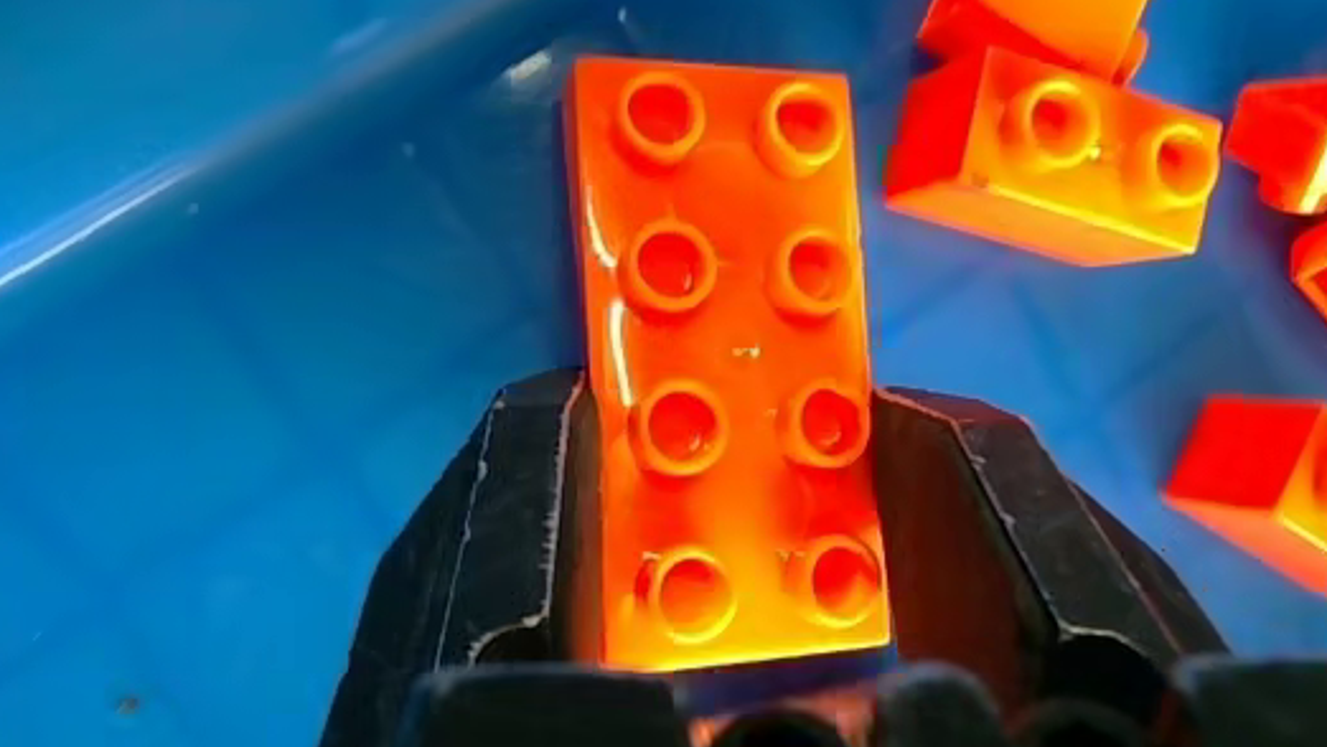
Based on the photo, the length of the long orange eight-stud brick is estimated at 7 centimetres.
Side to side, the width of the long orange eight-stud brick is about 3 centimetres.
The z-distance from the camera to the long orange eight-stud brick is 11 centimetres.
